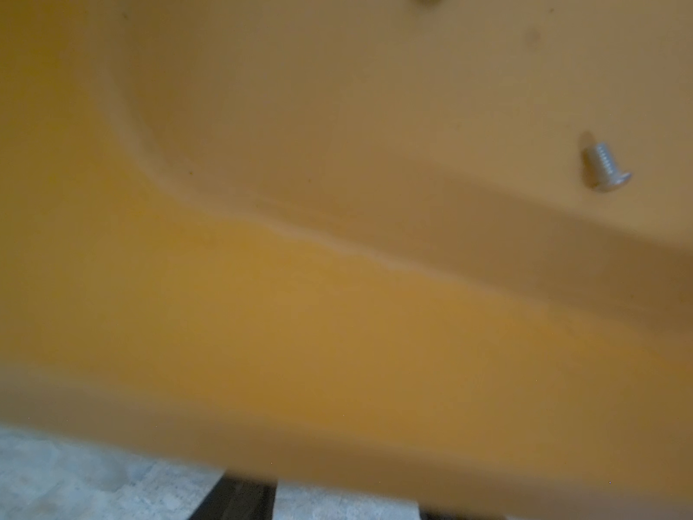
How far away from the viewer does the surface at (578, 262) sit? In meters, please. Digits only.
0.088
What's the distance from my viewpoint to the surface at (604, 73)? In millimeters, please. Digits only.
81
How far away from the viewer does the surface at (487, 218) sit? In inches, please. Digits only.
3.3
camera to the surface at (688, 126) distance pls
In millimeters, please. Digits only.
85
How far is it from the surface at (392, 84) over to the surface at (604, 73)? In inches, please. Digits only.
2.3
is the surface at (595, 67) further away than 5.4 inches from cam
No
